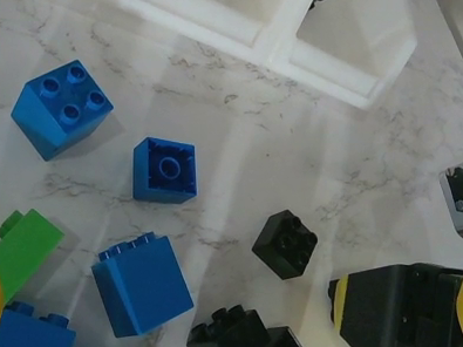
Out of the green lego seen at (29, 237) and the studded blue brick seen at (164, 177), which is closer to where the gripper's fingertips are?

green lego

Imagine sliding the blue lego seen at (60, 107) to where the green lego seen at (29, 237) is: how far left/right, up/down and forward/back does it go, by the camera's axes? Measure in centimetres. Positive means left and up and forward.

0.5, -5.8, -2.2

